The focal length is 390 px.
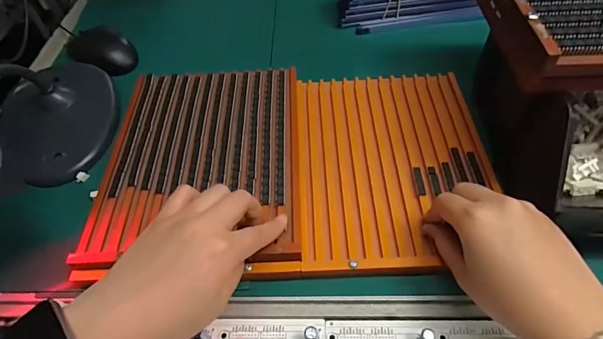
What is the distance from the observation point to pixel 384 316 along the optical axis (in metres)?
0.309

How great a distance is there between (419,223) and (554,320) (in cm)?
12.9

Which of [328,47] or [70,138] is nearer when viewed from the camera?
[70,138]

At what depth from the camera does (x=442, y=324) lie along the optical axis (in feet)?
0.997

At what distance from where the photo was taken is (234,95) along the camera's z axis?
0.430 metres

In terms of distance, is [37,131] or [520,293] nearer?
[520,293]

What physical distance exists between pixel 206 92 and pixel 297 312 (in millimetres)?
256

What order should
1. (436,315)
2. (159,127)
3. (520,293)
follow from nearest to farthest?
(520,293) < (436,315) < (159,127)

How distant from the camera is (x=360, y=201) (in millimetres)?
352

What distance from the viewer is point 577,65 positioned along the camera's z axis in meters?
0.247

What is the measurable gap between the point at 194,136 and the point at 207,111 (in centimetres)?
3.9

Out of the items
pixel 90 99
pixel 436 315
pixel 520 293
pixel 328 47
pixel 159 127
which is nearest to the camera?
pixel 520 293

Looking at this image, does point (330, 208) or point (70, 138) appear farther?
point (70, 138)

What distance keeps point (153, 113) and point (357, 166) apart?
22.0 centimetres

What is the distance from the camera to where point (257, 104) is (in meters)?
0.420

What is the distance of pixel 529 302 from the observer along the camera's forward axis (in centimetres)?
22.3

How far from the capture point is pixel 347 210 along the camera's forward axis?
34.6 centimetres

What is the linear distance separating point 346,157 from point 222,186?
5.65 inches

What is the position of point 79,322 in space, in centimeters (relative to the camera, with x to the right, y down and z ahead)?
(-12.3, 8.5, 21.7)

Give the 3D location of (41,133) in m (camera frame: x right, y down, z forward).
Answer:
(-0.279, -0.039, 0.417)

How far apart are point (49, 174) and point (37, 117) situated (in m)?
0.077

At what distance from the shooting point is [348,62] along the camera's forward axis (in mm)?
576

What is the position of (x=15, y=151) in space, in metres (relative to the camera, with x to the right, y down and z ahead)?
(-0.286, -0.018, 0.388)
